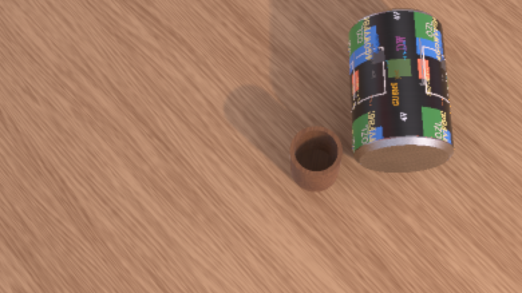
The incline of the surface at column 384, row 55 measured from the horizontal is 23°.
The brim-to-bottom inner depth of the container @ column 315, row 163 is 4.2 centimeters.
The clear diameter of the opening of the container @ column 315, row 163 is 3.2 centimeters.
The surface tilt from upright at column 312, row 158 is 89°.
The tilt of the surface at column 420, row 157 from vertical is 0°.
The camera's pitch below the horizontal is 70°.
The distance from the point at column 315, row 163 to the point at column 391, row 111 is 8.9 centimeters.
